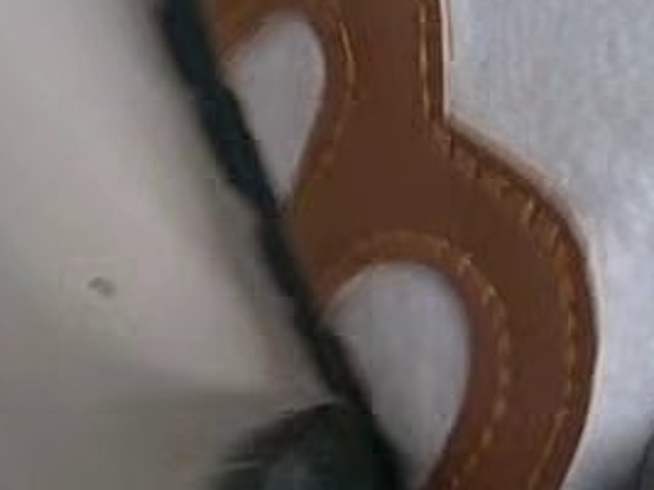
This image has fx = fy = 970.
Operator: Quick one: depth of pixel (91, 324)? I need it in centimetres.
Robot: 10.3 centimetres
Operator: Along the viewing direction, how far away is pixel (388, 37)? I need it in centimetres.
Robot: 9.1 centimetres
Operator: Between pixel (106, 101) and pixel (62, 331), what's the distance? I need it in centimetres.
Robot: 2.7 centimetres
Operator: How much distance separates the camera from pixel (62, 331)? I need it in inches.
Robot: 4.0 inches
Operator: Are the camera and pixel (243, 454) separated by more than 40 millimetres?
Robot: Yes
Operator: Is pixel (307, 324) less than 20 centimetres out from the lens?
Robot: Yes
